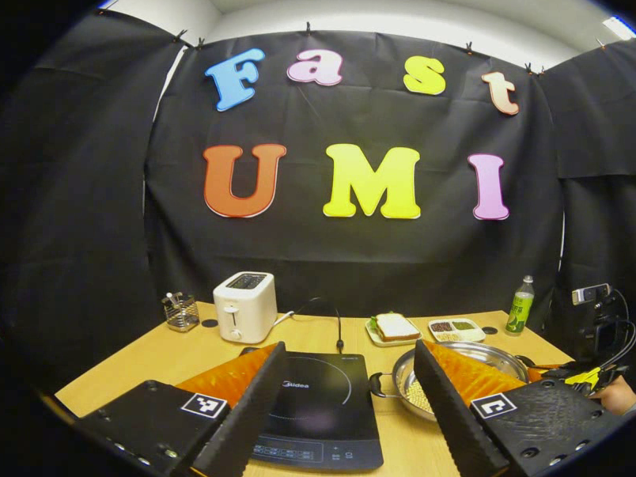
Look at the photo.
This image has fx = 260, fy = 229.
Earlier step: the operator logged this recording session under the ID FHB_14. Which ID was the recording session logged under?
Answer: FHB_14
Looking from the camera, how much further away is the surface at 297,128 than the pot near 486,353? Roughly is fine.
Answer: approximately 18 inches
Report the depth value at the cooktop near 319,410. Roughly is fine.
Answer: approximately 12 inches
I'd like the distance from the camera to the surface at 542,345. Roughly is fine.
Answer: approximately 16 inches
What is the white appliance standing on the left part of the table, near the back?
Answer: A toaster
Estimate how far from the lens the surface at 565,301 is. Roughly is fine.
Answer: approximately 25 inches
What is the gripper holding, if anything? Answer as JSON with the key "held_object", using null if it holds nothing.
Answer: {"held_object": null}
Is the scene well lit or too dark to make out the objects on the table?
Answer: Well lit
